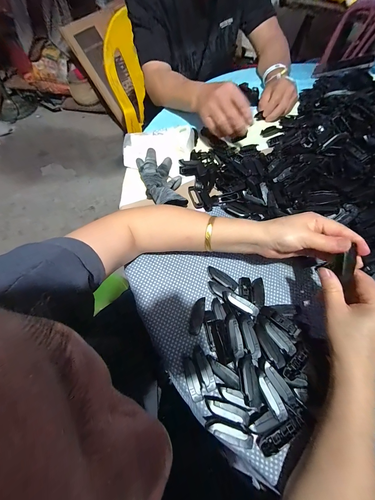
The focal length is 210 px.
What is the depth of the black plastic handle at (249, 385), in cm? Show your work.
Edge pixels: (245, 354), (256, 409)
Real size ≈ 7.0 cm
Apparent size = √((256 - 245)² + (409 - 354)²) = 56 px
Depth = focal length · real size / apparent size = 210 · 7.0 / 56 = 26.2 cm
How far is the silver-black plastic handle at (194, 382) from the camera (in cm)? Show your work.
Edge pixels: (186, 357), (198, 402)
Real size ≈ 6.0 cm
Apparent size = √((198 - 186)² + (402 - 357)²) = 47 px
Depth = focal length · real size / apparent size = 210 · 6.0 / 47 = 26.8 cm
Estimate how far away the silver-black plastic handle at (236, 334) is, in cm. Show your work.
Edge pixels: (229, 314), (240, 358)
Real size ≈ 6.2 cm
Apparent size = √((240 - 229)² + (358 - 314)²) = 45 px
Depth = focal length · real size / apparent size = 210 · 6.2 / 45 = 28.9 cm
